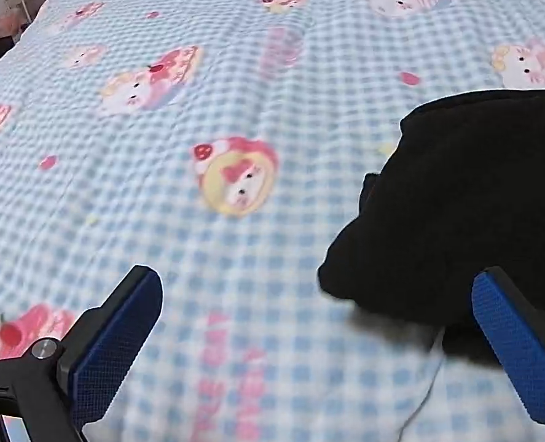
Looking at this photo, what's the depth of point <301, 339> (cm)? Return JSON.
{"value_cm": 32.8}
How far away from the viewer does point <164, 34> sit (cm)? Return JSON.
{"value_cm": 78.4}
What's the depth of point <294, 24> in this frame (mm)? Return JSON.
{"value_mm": 695}
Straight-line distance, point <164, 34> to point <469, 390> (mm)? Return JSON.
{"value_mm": 880}
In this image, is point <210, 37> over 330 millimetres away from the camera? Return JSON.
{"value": true}
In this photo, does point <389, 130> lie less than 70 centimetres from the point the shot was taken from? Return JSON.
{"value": true}
